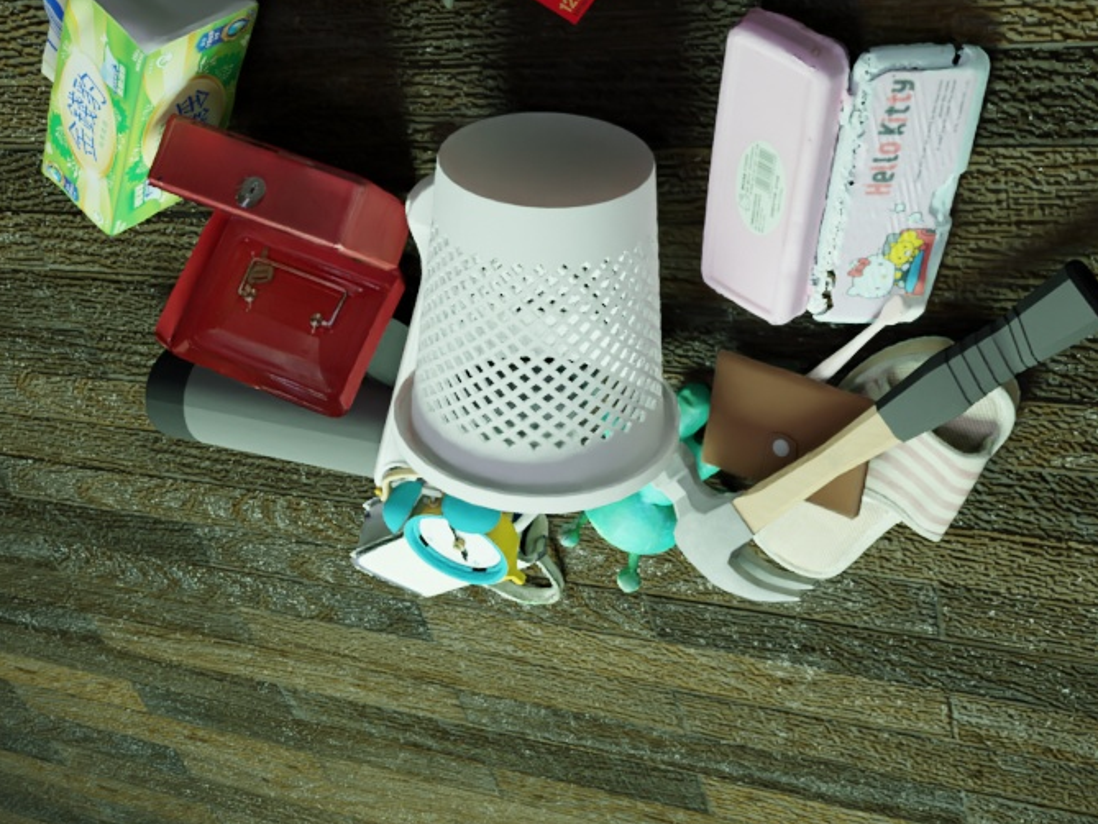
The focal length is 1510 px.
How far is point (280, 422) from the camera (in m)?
1.200
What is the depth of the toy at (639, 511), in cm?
112.6
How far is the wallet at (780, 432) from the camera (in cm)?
101.4
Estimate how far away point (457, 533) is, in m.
1.246
